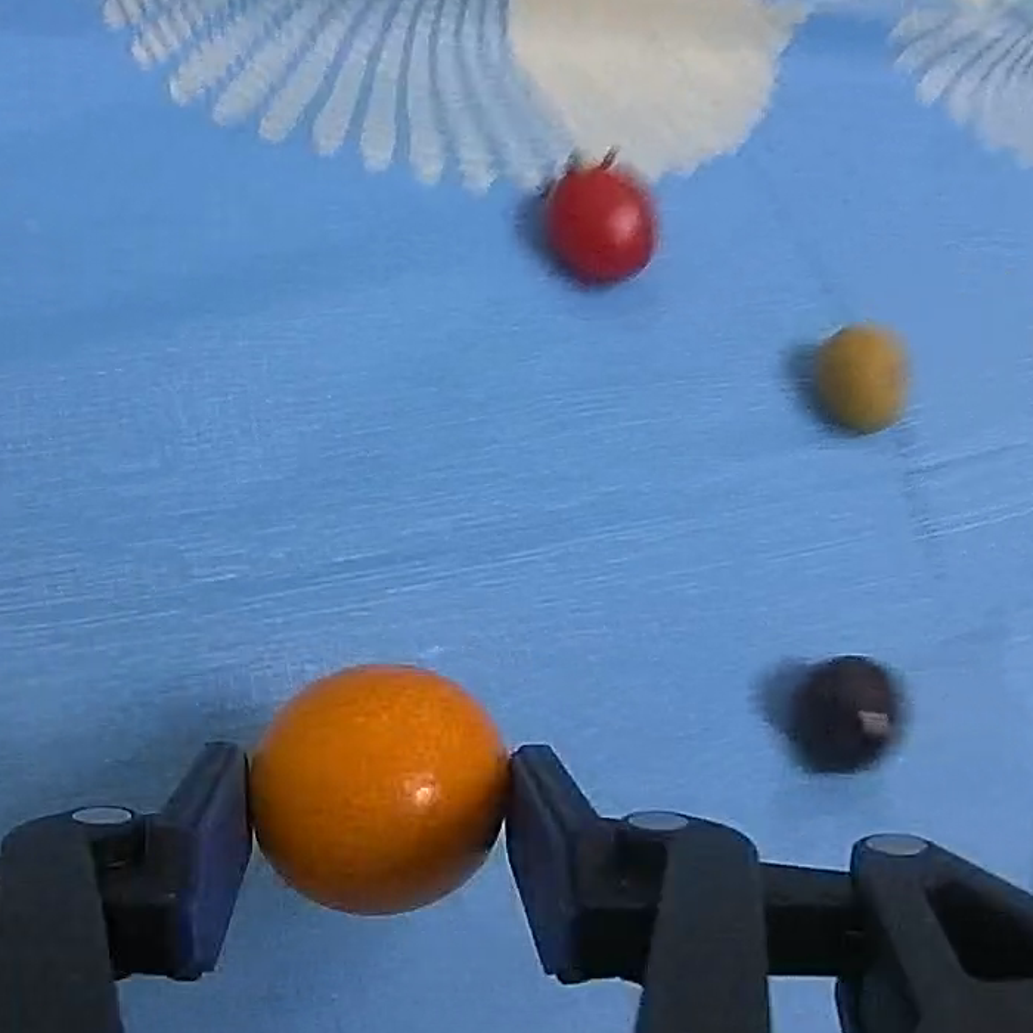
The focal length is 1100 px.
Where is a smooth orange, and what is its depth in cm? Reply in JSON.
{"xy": [379, 788], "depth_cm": 12.9}
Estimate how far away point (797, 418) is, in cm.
28.1
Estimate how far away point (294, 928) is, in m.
0.195
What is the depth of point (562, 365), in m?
0.276
